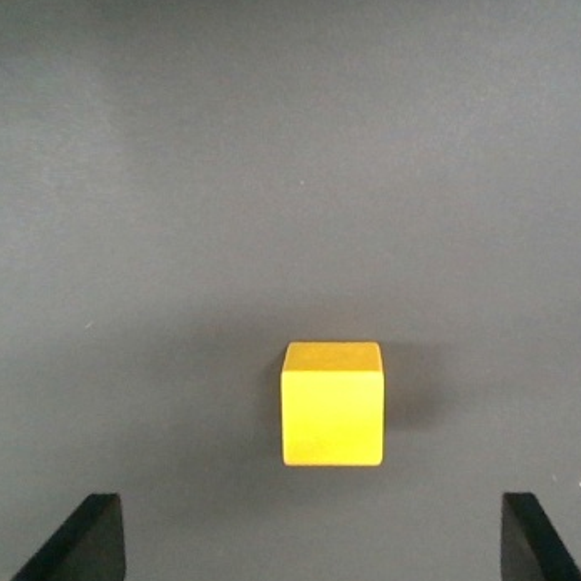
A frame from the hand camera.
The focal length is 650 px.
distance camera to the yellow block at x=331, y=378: 31 centimeters
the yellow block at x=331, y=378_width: 5 centimeters
